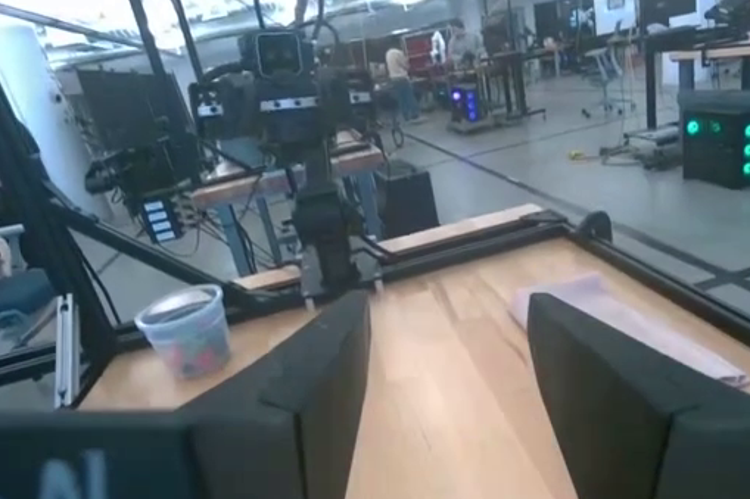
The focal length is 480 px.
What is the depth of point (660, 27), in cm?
355.4
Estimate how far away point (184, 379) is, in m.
0.59
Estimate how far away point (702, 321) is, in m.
0.49
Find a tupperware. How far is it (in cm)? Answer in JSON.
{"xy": [186, 330], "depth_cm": 56.7}
